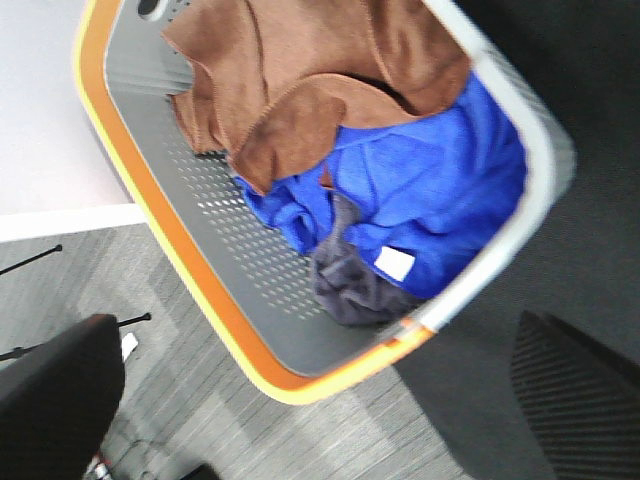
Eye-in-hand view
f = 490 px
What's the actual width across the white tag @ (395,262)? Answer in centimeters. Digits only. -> 2.9
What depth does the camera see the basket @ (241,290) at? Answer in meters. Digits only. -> 0.396
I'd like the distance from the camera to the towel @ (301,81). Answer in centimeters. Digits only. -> 39.1
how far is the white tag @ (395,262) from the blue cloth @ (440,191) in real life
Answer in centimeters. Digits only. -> 7.1
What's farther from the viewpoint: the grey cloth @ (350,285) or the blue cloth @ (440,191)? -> grey cloth
